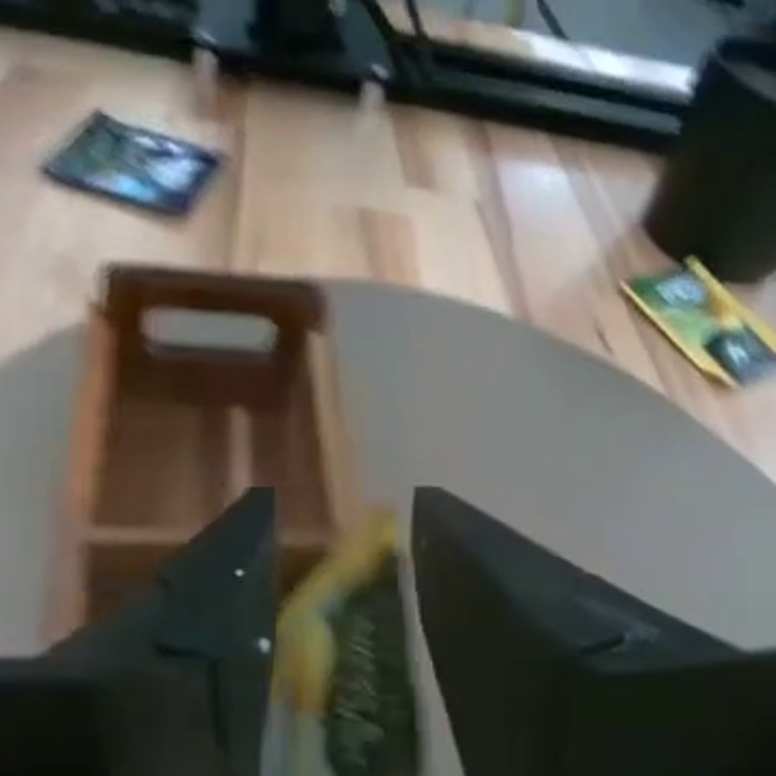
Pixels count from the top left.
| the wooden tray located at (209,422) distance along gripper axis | 5.4 in |
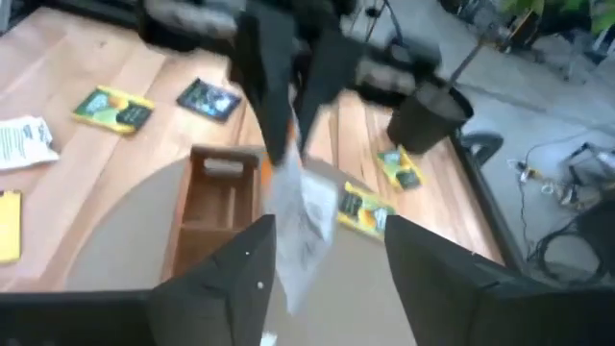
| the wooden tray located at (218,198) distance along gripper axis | 8.8 in |
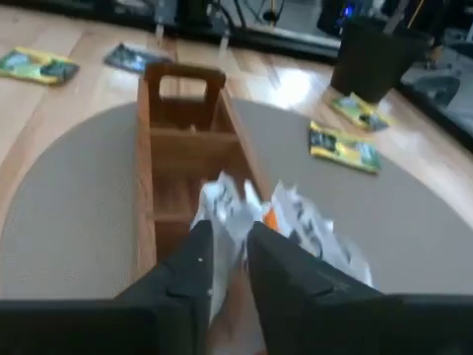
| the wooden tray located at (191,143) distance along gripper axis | 4.9 in |
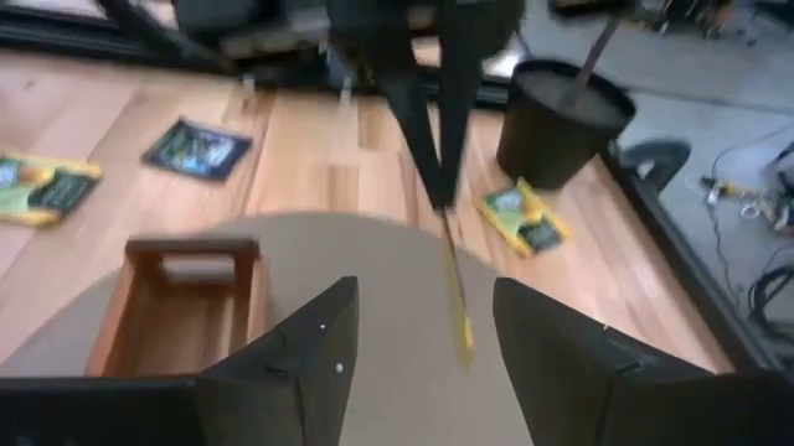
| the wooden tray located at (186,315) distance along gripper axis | 4.9 in |
